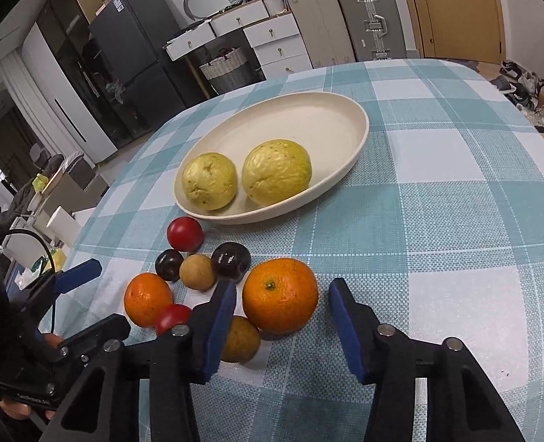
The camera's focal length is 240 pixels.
Operator: What's the length of the vector from pixel 142,174 to pixel 123,131, in millimetres? Tell me briefly.
Robot: Approximately 2635 millimetres.
Operator: Tell me how far into the scene pixel 123,131 sits, measured from the camera. [millimetres] Tell me briefly.
Robot: 2296 millimetres from the camera.
Operator: I'd like the distance from the camera to pixel 142,174. [millimetres] Tell me briefly.
Robot: It's 381 millimetres away.
Operator: Is the camera closer to pixel 317,27 than to pixel 418,144?
Robot: no
Operator: What's the depth to pixel 403,186, in millimetres? Tell me briefly.
Robot: Pixel 403,186 sits about 163 millimetres away.
Operator: From the camera's point of view, which is nearer: pixel 409,161 or pixel 114,369? Tell me briefly.
Robot: The closer one is pixel 114,369.
